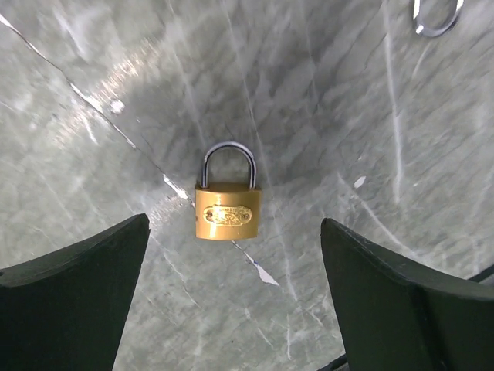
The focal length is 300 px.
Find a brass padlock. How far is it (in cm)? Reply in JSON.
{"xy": [227, 206], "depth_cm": 16.6}
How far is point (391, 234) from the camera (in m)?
0.204
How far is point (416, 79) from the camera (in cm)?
16.2
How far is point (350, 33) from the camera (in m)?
0.148
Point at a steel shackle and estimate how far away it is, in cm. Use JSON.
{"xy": [225, 144], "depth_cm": 16.3}
